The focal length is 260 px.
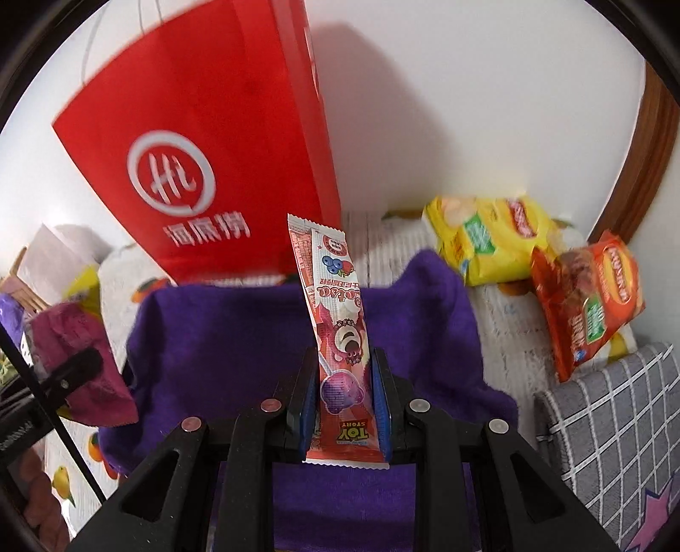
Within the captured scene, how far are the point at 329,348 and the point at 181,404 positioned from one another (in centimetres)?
20.0

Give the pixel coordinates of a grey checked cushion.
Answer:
(607, 421)

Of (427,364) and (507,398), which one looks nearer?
(507,398)

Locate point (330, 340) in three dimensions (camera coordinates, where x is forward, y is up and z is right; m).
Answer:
(0.107, -0.021, -0.006)

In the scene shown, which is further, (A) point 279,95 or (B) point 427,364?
(B) point 427,364

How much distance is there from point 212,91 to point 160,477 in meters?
0.184

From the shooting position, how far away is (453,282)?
201mm

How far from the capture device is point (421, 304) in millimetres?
210

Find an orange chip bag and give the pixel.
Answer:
(586, 297)

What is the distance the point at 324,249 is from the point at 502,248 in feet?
0.614

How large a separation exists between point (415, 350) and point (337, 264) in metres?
0.115

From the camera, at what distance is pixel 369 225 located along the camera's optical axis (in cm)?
31.9

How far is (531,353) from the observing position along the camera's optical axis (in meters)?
0.196

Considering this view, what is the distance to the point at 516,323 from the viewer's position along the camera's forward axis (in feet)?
0.718

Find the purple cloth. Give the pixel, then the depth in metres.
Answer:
[239,339], 0.236 metres

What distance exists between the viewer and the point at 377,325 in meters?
0.219

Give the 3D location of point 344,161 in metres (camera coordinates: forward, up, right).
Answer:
(0.282, 0.150, -0.002)

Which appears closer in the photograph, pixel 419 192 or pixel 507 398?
pixel 507 398

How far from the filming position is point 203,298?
0.784 feet

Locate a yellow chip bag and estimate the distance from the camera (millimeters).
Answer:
(488,241), 219 millimeters

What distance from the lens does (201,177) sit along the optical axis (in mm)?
161
